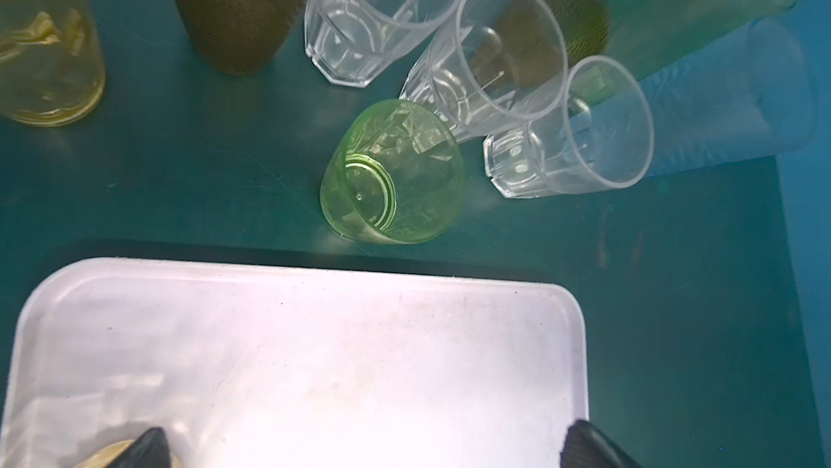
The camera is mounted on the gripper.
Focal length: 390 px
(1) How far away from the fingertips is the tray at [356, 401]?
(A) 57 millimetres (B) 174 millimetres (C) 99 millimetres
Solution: B
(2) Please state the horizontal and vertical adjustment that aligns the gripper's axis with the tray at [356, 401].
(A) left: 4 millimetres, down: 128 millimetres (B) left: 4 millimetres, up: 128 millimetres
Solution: A
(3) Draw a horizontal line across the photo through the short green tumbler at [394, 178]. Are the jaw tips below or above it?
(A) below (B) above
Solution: A
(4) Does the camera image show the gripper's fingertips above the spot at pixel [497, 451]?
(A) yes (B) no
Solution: A
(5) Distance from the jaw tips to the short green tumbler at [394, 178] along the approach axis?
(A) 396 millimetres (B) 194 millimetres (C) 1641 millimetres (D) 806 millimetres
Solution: B
